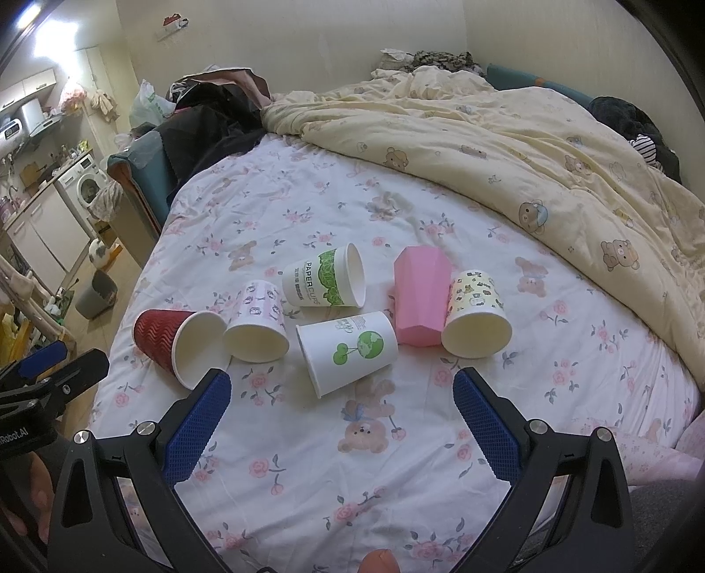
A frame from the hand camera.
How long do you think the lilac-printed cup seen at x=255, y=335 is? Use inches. 3.5 in
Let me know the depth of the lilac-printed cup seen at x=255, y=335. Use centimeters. 25.7 cm
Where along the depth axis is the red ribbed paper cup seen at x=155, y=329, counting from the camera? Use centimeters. 24.3 cm
